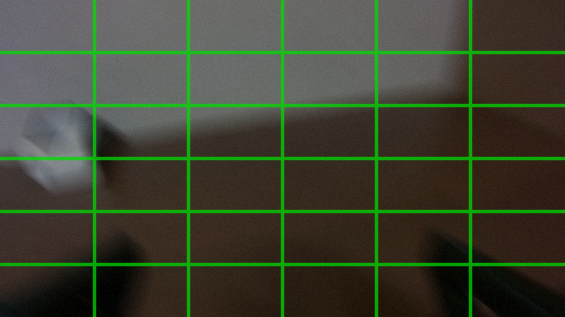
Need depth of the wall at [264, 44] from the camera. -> 21.8 inches.
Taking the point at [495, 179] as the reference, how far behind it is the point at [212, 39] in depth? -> 5.9 inches.
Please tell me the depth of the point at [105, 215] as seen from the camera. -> 15.2 inches.
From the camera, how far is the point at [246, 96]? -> 23.5 inches.
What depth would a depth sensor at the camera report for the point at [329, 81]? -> 24.3 inches.
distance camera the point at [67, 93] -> 20.7 inches.
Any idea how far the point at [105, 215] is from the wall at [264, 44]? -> 15.7 inches.
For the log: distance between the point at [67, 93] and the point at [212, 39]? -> 11.3 inches.
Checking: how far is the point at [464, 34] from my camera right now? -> 24.2 inches.
